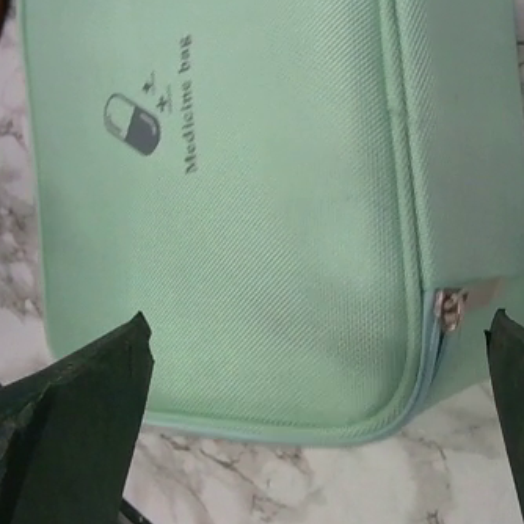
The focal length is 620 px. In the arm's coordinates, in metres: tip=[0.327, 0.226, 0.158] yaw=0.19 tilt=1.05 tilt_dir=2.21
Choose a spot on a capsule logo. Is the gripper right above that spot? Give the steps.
Capsule logo: at (131, 121)
Going straight down, the gripper lands at: (431, 319)
Error right in the image ≈ -0.126 m
Error up in the image ≈ 0.078 m
Image right, in the arm's axes = (cos(yaw), sin(yaw)) = (cos(0.19), sin(0.19)) = (0.982, 0.189)
Image up, in the arm's axes = (-sin(yaw), cos(yaw)) = (-0.189, 0.982)
Move = error right × image right + error up × image up = -0.126 × (0.982, 0.189) + 0.078 × (-0.189, 0.982) = (-0.138, 0.053) m
Goal = tip + move = (0.327, 0.226) + (-0.138, 0.053) = (0.189, 0.279) m
Length of the move = √((-0.138)² + 0.053²) = 0.148 m
Lined up (within 0.02 m)? 0.148 ≥ 0.02, so no
